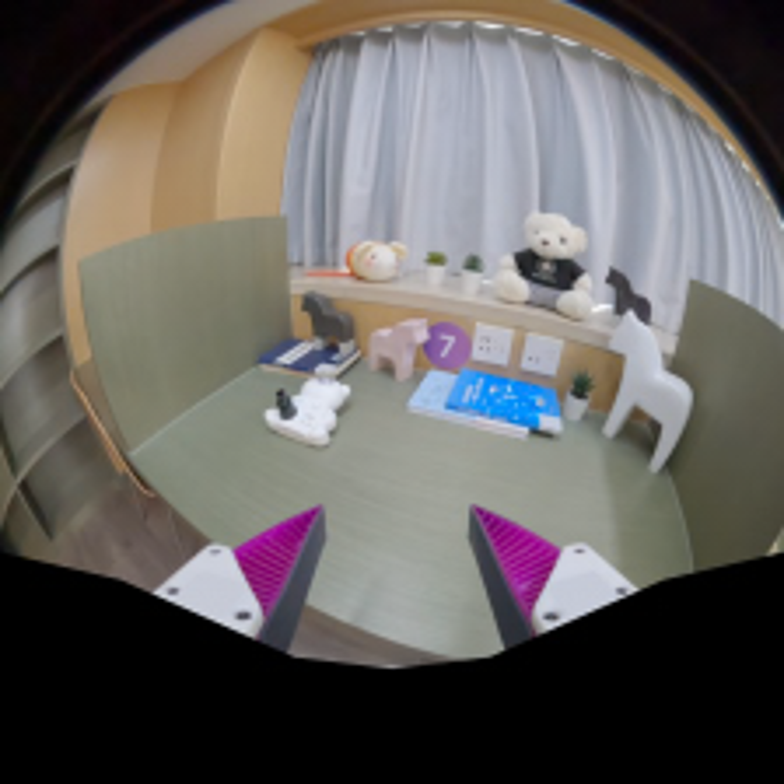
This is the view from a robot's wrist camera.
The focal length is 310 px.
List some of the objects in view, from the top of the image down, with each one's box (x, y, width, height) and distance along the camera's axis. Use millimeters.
plush toy: [494, 214, 98, 108]; 609 mm
plush toy: [346, 242, 60, 42]; 738 mm
small potted plant: [427, 252, 21, 35]; 764 mm
small potted plant: [462, 256, 21, 38]; 692 mm
black horse figurine: [606, 266, 45, 60]; 539 mm
black horse figurine: [301, 290, 53, 64]; 730 mm
pink horse figurine: [368, 318, 62, 64]; 677 mm
white wall socket: [472, 322, 42, 46]; 665 mm
white wall socket: [522, 332, 42, 42]; 628 mm
dark blue book: [259, 340, 101, 34]; 759 mm
blue book: [448, 368, 116, 66]; 626 mm
small potted plant: [564, 371, 31, 49]; 567 mm
light blue book: [406, 371, 122, 67]; 644 mm

